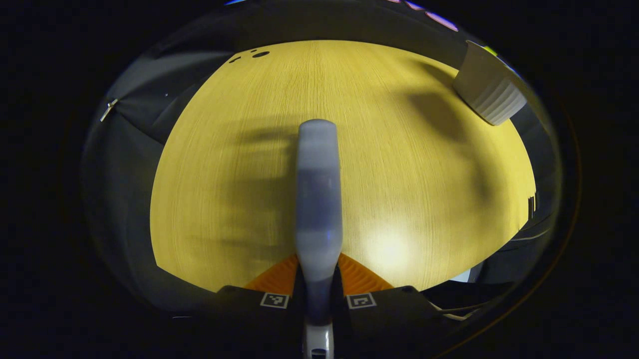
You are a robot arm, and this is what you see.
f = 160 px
1. distance from camera to point <208, 211>? Use centimetres.
17.0
2. So how far away from us is point <445, 116> in this picture? Use centimetres.
20.3
3. Please determine how far apart point <279, 166> and point <208, 211> are. Use centimetres.
11.8
4. i need the depth for point <305, 76>
Use centimetres.
22.7
